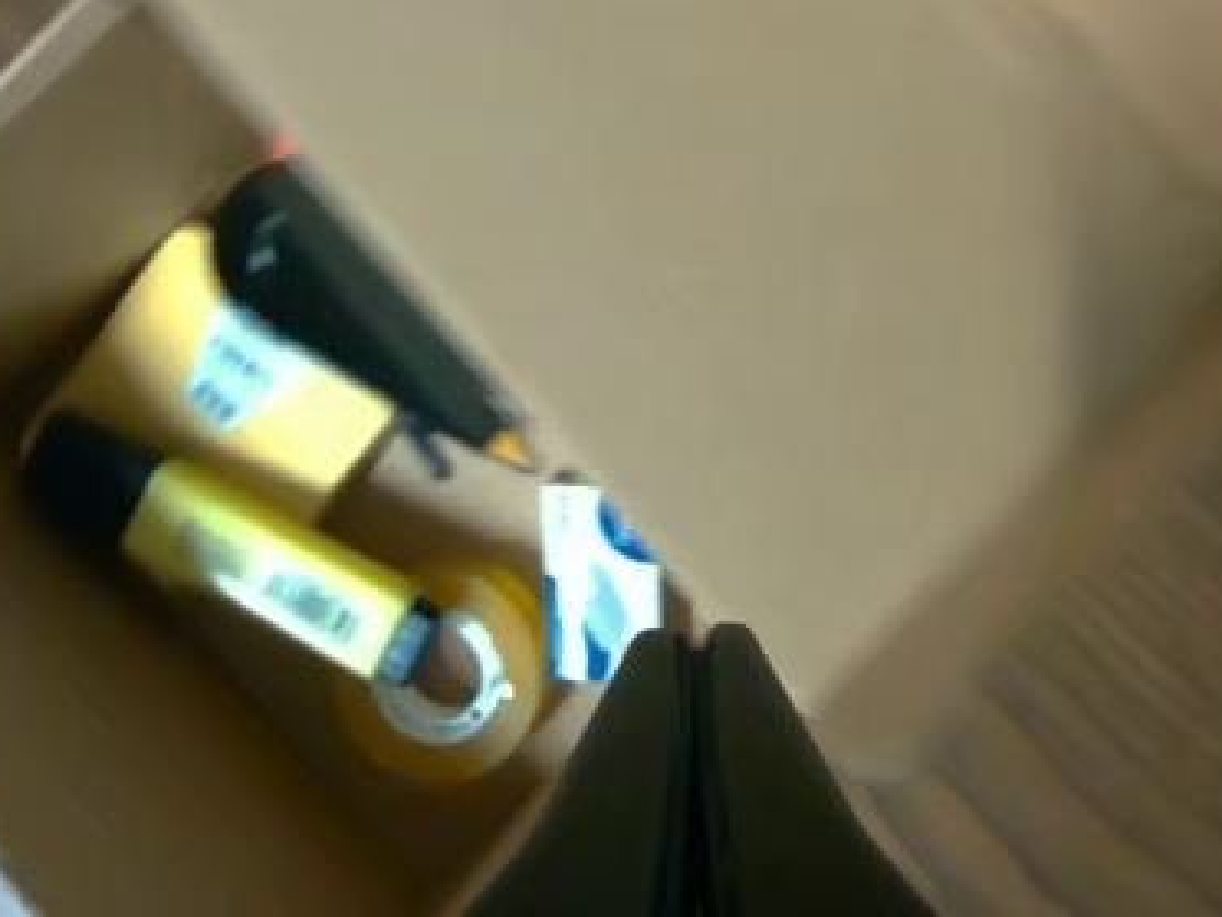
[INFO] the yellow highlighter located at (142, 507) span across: 1 in
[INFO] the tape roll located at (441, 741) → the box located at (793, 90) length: 7 in
